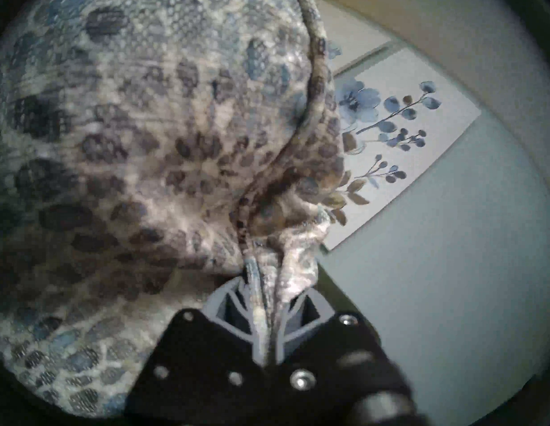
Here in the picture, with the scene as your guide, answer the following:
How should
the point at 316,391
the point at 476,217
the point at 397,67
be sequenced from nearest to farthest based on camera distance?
the point at 316,391
the point at 476,217
the point at 397,67

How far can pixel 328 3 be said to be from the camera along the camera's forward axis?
1.348 m

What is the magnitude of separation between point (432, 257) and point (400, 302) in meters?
0.238

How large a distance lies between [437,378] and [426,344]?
175mm

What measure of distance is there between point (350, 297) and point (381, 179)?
0.529 m

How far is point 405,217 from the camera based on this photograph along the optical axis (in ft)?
3.016

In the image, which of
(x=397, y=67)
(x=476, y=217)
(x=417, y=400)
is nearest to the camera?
(x=417, y=400)

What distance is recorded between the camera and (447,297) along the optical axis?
0.820 m

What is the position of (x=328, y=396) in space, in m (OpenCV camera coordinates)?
(0.013, 0.045, 0.047)

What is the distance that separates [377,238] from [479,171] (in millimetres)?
679

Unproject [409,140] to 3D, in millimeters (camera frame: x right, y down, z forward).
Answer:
(649, -351, 994)

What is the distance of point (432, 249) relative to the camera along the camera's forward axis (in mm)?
877

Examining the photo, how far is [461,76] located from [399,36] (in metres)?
0.499

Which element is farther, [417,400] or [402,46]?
[402,46]

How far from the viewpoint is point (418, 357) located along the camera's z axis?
769 millimetres

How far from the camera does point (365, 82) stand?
1.105 meters

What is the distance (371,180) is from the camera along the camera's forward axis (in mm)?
956

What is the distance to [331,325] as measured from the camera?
71mm

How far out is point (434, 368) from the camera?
2.452 feet

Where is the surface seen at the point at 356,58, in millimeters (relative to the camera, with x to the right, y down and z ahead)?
(479, -899, 1160)

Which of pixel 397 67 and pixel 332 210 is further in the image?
pixel 397 67

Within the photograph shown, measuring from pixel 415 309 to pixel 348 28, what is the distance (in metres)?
1.652
